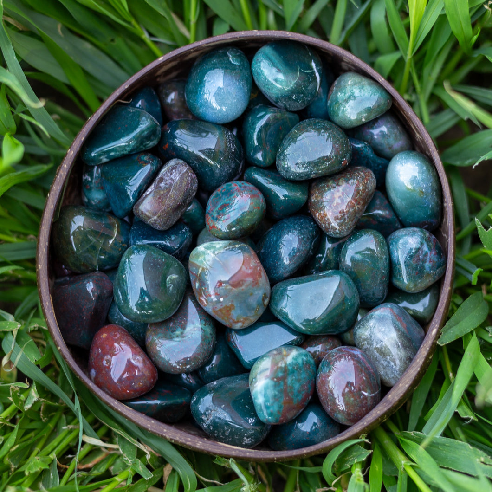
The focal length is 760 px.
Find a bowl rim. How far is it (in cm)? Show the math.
Pixel: (184, 435)
Opposite edges: (125, 83), (376, 426)
Size in the image = √((376 − 125)² + (426 − 83)²) = 425 px
Physical size ≈ 12.0 cm
Depth = focal length × physical size / size in the image = 760 × 12.0 / 425 = 21.5 cm
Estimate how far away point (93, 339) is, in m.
0.23
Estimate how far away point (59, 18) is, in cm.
24.6
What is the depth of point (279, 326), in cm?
22.5
